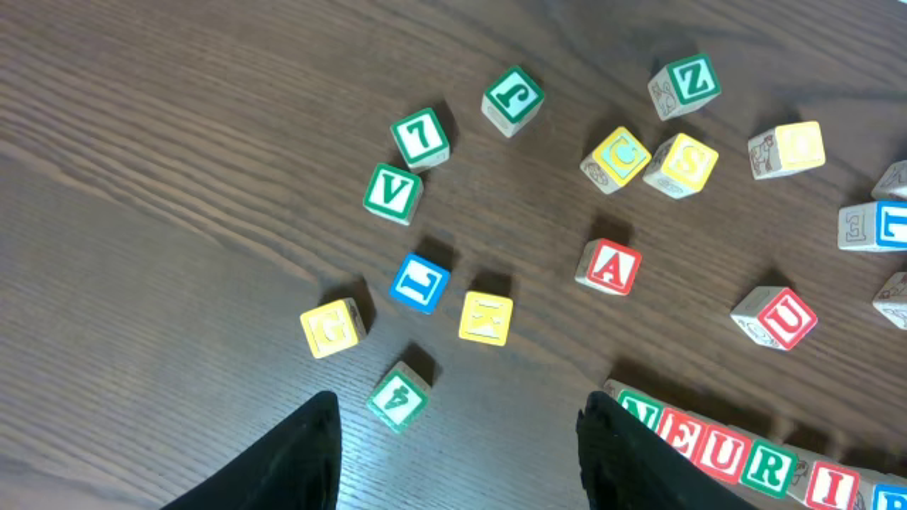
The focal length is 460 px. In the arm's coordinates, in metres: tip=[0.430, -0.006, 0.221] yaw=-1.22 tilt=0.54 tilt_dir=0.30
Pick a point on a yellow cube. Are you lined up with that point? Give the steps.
Yellow cube: pixel (483, 320)
Spot straight below the gripper: (444, 329)
Error right in the picture ~ 0.024 m
Error up in the picture ~ 0.008 m
Picture right, in the arm's axes = (cos(yaw), sin(yaw)) = (cos(-1.22), sin(-1.22)) = (0.344, -0.939)
Picture up, in the arm's axes = (-sin(yaw), cos(yaw)) = (0.939, 0.344)
Move = error right * picture right + error up * picture up = 0.024 * (0.344, -0.939) + 0.008 * (0.939, 0.344) = (0.016, -0.020) m
New position = tip + move = (0.430, -0.006) + (0.016, -0.020) = (0.446, -0.026) m
Distance to move = sqrt(0.016**2 + (-0.020)**2) = 0.026 m
Lined up (within 0.02 m)? 0.026 >= 0.02, so no
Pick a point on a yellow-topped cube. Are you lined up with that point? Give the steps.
Yellow-topped cube: pixel (618, 157)
Spot straight below the gripper: (444, 329)
Error right in the picture ~ 0.111 m
Error up in the picture ~ 0.114 m
Picture right, in the arm's axes = (cos(yaw), sin(yaw)) = (cos(-1.22), sin(-1.22)) = (0.344, -0.939)
Picture up, in the arm's axes = (-sin(yaw), cos(yaw)) = (0.939, 0.344)
Move = error right * picture right + error up * picture up = 0.111 * (0.344, -0.939) + 0.114 * (0.939, 0.344) = (0.145, -0.065) m
New position = tip + move = (0.430, -0.006) + (0.145, -0.065) = (0.575, -0.071) m
Distance to move = sqrt(0.145**2 + (-0.065)**2) = 0.159 m
Lined up (within 0.02 m)? 0.159 >= 0.02, so no
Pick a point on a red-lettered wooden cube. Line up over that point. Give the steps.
Red-lettered wooden cube: pixel (610, 262)
Spot straight below the gripper: (444, 329)
Error right in the picture ~ 0.105 m
Error up in the picture ~ 0.046 m
Picture right, in the arm's axes = (cos(yaw), sin(yaw)) = (cos(-1.22), sin(-1.22)) = (0.344, -0.939)
Picture up, in the arm's axes = (-sin(yaw), cos(yaw)) = (0.939, 0.344)
Move = error right * picture right + error up * picture up = 0.105 * (0.344, -0.939) + 0.046 * (0.939, 0.344) = (0.079, -0.083) m
New position = tip + move = (0.430, -0.006) + (0.079, -0.083) = (0.509, -0.089) m
Distance to move = sqrt(0.079**2 + (-0.083)**2) = 0.115 m
Lined up to begin with (within 0.02 m)? 0.115 >= 0.02, so no
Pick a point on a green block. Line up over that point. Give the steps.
Green block: pixel (770, 469)
Spot straight below the gripper: (444, 329)
Error right in the picture ~ 0.206 m
Error up in the picture ~ -0.084 m
Picture right, in the arm's axes = (cos(yaw), sin(yaw)) = (cos(-1.22), sin(-1.22)) = (0.344, -0.939)
Picture up, in the arm's axes = (-sin(yaw), cos(yaw)) = (0.939, 0.344)
Move = error right * picture right + error up * picture up = 0.206 * (0.344, -0.939) + (-0.084) * (0.939, 0.344) = (-0.008, -0.222) m
New position = tip + move = (0.430, -0.006) + (-0.008, -0.222) = (0.422, -0.228) m
Distance to move = sqrt((-0.008)**2 + (-0.222)**2) = 0.222 m
Lined up to begin with (within 0.02 m)? 0.222 >= 0.02, so no
